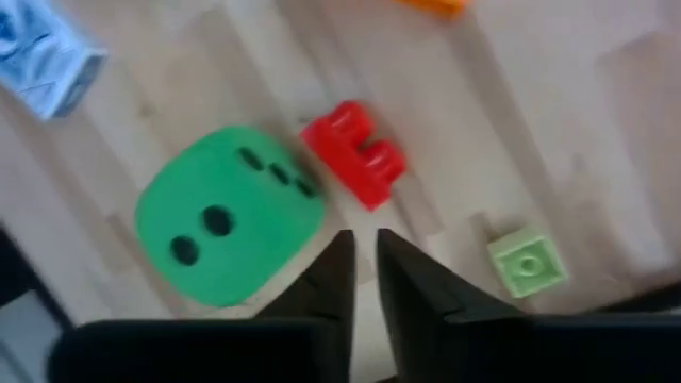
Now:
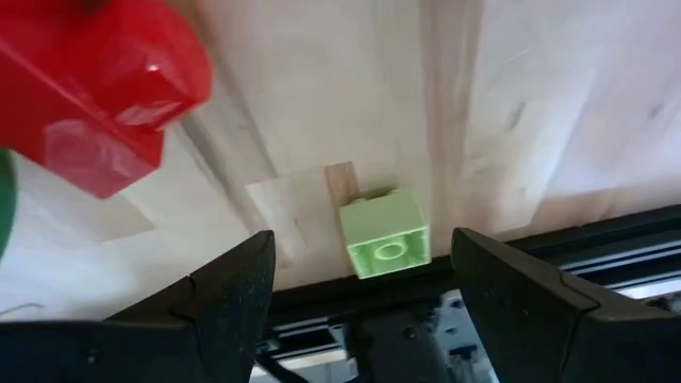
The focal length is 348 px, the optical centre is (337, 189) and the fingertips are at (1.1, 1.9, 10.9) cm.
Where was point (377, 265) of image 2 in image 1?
[525, 282]
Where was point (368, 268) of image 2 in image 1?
[518, 285]
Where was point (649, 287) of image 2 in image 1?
out of view
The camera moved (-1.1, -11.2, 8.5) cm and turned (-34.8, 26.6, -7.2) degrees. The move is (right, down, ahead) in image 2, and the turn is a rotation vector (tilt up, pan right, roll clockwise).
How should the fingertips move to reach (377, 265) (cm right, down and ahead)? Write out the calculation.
Same point in image 1: (525, 282)
Lens distortion: small
Without the rotation = (525, 282) rotated by (34.8, -26.6, 7.2) degrees = (347, 73)
Parallax in y = 73 - 265 = -192 px
Pixels from centre = 73 - 189 = -116 px
Depth = (focal length × move down - pixels from centre × move ahead) / parallax = (348 × (-11.2) - (-116) × 8.5) / (-192) = (-3897.6 - (-986)) / (-192) = -2911.6 / (-192) = 15.2 cm
Right of the camera = (x - centre x) × depth / focal length = (377 - 337) × 15.2 / 348 = 1.7 cm
Down from the camera = (y - centre y) × depth / focal length = (265 - 189) × 15.2 / 348 = 3.3 cm
From the fingertips = (right, down, depth) - fingertips = (1.7, 3.3, 15.2) - (1.1, 1.9, 10.9) = (0.6, 1.4, 4.3) cm
Between the fingers? no
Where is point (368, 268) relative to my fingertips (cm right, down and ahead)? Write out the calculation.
Same point in image 1: (518, 285)
Lens distortion: small
Without the rotation = (518, 285) rotated by (34.8, -26.6, 7.2) degrees = (341, 75)
Parallax in y = 75 - 268 = -193 px
Pixels from centre = 75 - 189 = -114 px
Depth = (focal length × move down - pixels from centre × move ahead) / parallax = (348 × (-11.2) - (-114) × 8.5) / (-193) = (-3897.6 - (-969)) / (-193) = -2928.6 / (-193) = 15.2 cm
Right of the camera = (x - centre x) × depth / focal length = (368 - 337) × 15.2 / 348 = 1.4 cm
Down from the camera = (y - centre y) × depth / focal length = (268 - 189) × 15.2 / 348 = 3.5 cm
From the fingertips = (right, down, depth) - fingertips = (1.4, 3.5, 15.2) - (1.1, 1.9, 10.9) = (0.3, 1.6, 4.3) cm
Between the fingers? no
